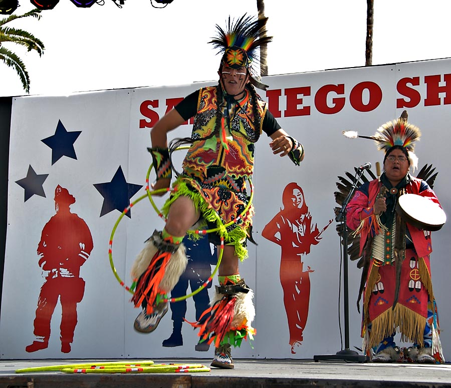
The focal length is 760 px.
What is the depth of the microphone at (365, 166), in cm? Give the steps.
Edge pixels: (357, 168), (371, 165)
True size parallel to the image plane ≈ 12.6 cm
Size in the image = √((371 − 357)² + (168 − 165)²) = 14 px
Depth = focal length × true size ÷ size in the image = 760 × 12.6 ÷ 14 = 684.0 cm
